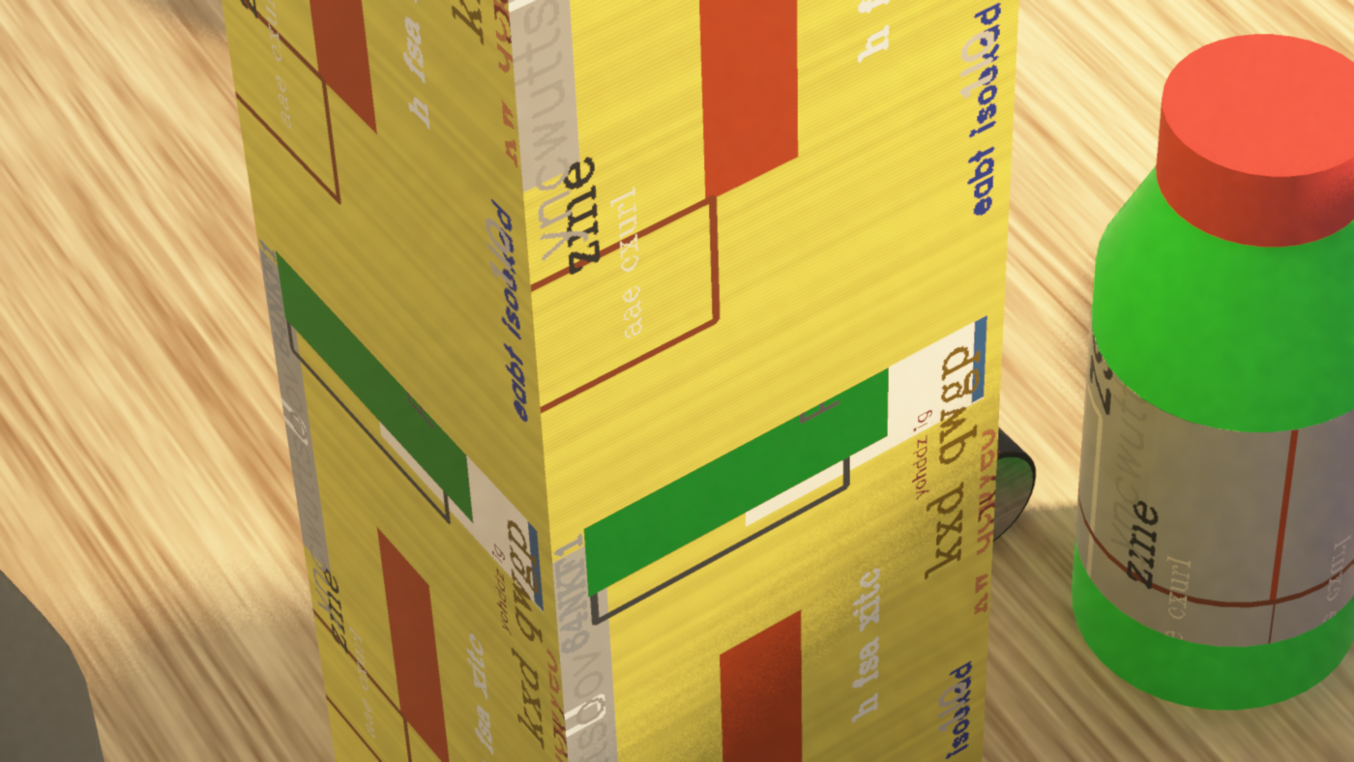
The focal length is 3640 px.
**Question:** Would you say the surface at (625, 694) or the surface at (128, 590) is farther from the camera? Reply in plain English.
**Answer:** Of the pair the surface at (625, 694) and the surface at (128, 590), the one farther out is the surface at (128, 590).

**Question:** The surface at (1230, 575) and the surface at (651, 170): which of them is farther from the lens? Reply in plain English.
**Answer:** Between the surface at (651, 170) and the surface at (1230, 575), the one that lies farther from the camera is the surface at (1230, 575).

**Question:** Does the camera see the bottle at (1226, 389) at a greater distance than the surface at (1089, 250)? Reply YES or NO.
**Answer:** NO.

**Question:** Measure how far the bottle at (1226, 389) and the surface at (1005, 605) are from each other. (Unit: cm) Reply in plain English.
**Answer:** The bottle at (1226, 389) and the surface at (1005, 605) sit about 7.7cm from each other.

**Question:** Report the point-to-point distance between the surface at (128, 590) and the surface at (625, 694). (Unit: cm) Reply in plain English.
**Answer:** The surface at (128, 590) and the surface at (625, 694) sit about 15.9cm from each other.

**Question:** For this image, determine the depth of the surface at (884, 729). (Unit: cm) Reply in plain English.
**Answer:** In this image, the depth of the surface at (884, 729) is roughly 48.5cm.

